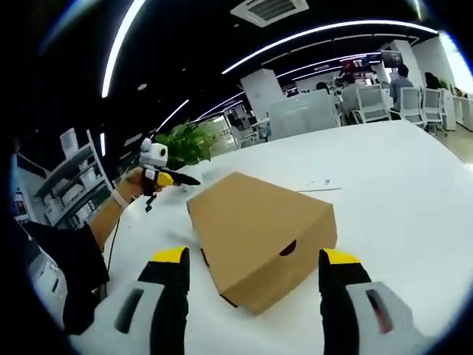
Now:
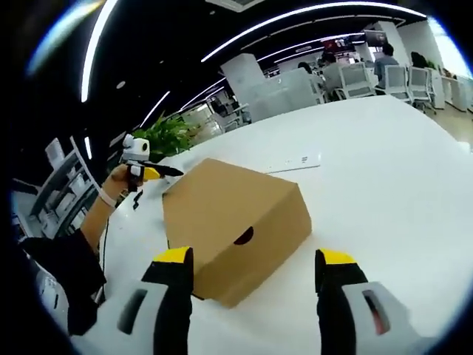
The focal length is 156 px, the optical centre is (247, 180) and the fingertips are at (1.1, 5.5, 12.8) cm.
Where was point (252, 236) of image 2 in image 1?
[293, 249]
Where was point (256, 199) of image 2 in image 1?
[295, 216]
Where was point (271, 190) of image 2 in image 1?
[307, 209]
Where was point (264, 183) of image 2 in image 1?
[299, 202]
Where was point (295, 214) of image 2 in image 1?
[327, 232]
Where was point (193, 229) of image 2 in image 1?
[229, 241]
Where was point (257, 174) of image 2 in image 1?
[289, 192]
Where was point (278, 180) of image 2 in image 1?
[312, 200]
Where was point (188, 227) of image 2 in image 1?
[224, 238]
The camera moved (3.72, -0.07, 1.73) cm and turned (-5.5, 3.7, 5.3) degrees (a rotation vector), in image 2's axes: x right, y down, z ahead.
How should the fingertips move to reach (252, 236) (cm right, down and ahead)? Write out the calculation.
In image 1: (293, 249)
Lens distortion: too large to triangulate
Depth: about 13.4 cm
Right of the camera: about 0.4 cm
Down from the camera: about 5.0 cm
From the fingertips = (right, down, depth) - fingertips = (0.4, 5.0, 13.4) - (1.1, 5.5, 12.8) = (-0.7, -0.5, 0.6) cm
If I closed now, would that point be between the fingertips? maybe
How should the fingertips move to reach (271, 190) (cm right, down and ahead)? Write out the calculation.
In image 1: (307, 209)
Lens distortion: too large to triangulate
Depth: about 16.1 cm
Right of the camera = (x - centre x) * depth / focal length = (271 - 247) * 16.1 / 156 = 2.5 cm
Down from the camera = (y - centre y) * depth / focal length = (190 - 180) * 16.1 / 156 = 1.0 cm
From the fingertips = (right, down, depth) - fingertips = (2.5, 1.0, 16.1) - (1.1, 5.5, 12.8) = (1.4, -4.5, 3.3) cm
If I closed now, would that point be between the fingertips? no
